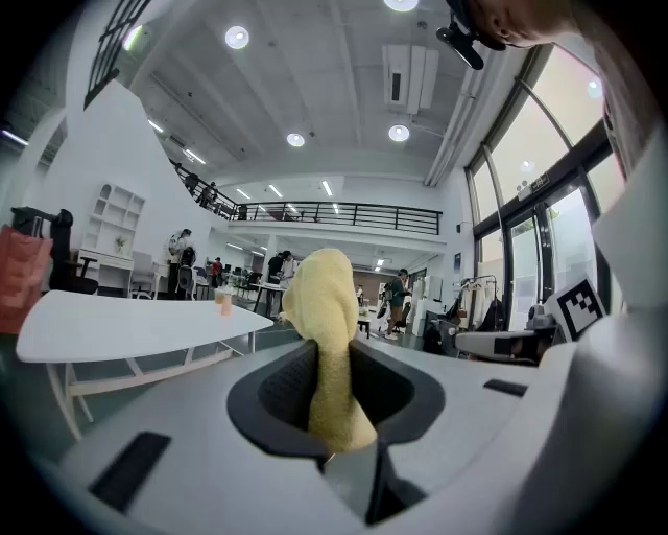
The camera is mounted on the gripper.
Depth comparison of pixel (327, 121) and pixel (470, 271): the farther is pixel (327, 121).
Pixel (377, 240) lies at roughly 423 centimeters from the camera.
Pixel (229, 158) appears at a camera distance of 493 centimeters.
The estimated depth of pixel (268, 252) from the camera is 477 centimeters.
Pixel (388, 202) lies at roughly 459 centimeters from the camera.
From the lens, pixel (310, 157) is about 496 centimeters away.
